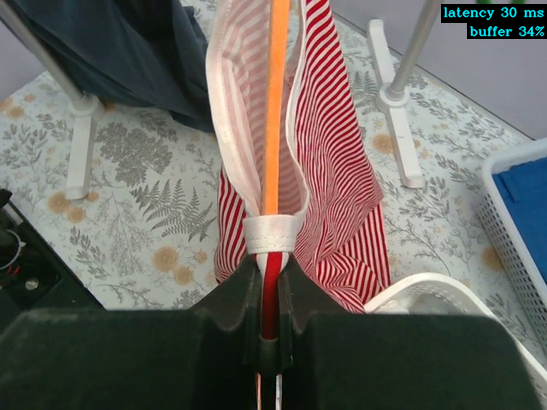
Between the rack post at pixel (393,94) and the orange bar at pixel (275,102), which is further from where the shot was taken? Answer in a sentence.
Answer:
Between the orange bar at pixel (275,102) and the rack post at pixel (393,94), the more distant from the lens is the rack post.
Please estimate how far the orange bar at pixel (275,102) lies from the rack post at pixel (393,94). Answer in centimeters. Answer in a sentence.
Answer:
The orange bar at pixel (275,102) and the rack post at pixel (393,94) are 56.1 cm apart.
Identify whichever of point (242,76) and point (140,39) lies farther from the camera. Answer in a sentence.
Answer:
In terms of distance to the camera, between point (242,76) and point (140,39) the larger belongs to point (140,39).
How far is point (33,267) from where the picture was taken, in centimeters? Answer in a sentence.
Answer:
The estimated depth of point (33,267) from the camera is 52.6 cm.
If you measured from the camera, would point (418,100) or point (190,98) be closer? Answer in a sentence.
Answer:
Checking point (418,100) against point (190,98), the one with less depth is point (190,98).
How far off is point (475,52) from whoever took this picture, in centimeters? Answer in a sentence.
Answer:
The camera depth at point (475,52) is 59.1 cm.
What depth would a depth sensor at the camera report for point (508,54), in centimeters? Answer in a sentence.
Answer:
In this image, the depth of point (508,54) is roughly 55.9 cm.
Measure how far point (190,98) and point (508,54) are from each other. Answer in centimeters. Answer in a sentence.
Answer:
The distance separating point (190,98) and point (508,54) is roughly 53.6 cm.
